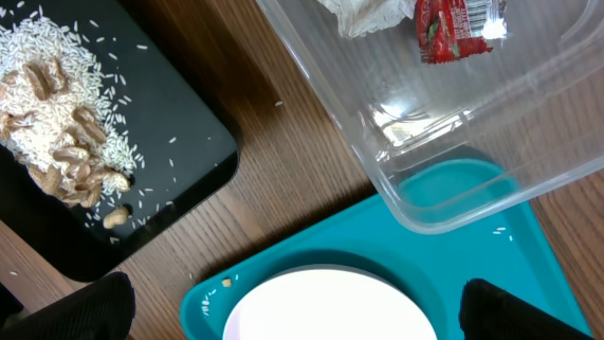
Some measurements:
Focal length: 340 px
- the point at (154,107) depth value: 25.5 centimetres
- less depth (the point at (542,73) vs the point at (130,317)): The point at (130,317)
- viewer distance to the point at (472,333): 9.0 centimetres
